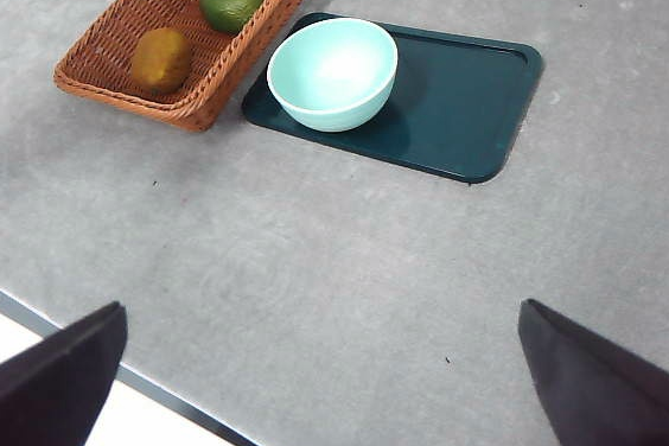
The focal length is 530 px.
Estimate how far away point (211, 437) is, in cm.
38.9
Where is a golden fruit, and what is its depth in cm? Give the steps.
Pixel: (161, 57)
Edges: (160, 29), (160, 94)
Apparent span = 94 - 29 = 65 px
Physical span: about 6.9 cm
Distance = focal length * physical span / apparent span = 530 * 6.9 / 65 = 56.3 cm
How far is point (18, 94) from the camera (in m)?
0.652
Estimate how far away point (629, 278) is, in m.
0.385
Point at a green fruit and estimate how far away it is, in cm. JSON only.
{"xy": [231, 5], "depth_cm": 56.9}
